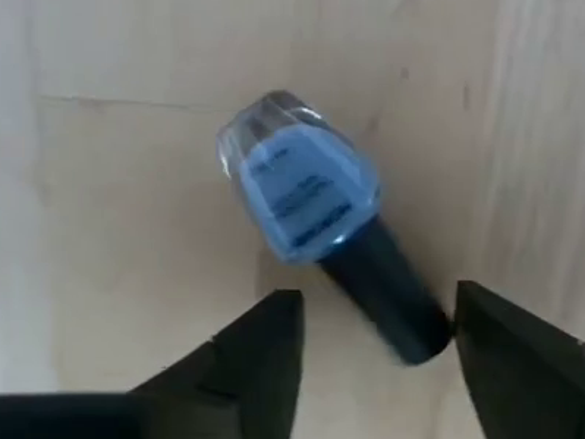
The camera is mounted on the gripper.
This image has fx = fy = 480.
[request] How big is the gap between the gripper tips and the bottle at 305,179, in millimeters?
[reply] About 39 millimeters straight-line.
